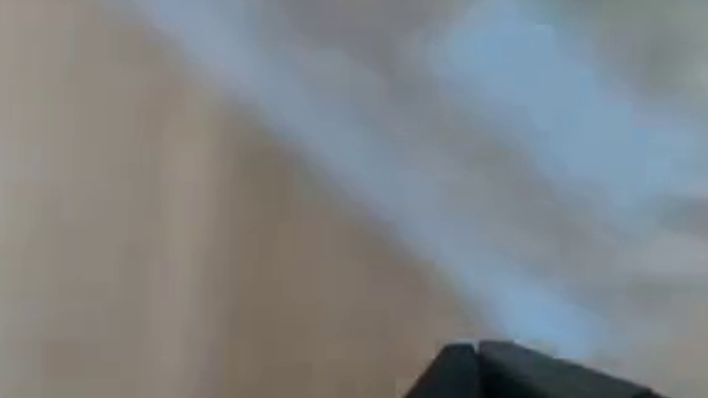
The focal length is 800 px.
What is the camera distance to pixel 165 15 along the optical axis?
15.4 cm

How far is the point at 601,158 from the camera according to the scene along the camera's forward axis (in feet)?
0.452

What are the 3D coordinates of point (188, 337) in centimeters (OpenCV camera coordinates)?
(-2.8, 2.3, 13.5)

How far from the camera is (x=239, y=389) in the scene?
13.1 cm

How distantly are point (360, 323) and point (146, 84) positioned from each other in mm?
60

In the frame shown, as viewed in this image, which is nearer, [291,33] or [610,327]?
[610,327]

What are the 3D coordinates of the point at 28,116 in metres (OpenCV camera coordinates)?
(-0.059, -0.015, 0.150)

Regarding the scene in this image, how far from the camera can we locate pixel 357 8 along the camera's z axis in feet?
0.494

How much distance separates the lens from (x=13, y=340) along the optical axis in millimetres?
137

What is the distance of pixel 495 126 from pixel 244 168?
0.148 feet

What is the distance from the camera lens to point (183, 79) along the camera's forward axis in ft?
0.490

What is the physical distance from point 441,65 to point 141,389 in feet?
0.252

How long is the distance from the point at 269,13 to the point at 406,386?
0.074 m

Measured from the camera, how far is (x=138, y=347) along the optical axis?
0.135 metres

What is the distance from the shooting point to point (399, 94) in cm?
14.5

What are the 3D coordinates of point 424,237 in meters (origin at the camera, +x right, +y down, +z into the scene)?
(0.012, 0.007, 0.136)

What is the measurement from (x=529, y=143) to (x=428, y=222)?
0.075 ft

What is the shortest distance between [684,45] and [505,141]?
1.49 inches

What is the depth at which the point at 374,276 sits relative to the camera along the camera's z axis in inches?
5.32
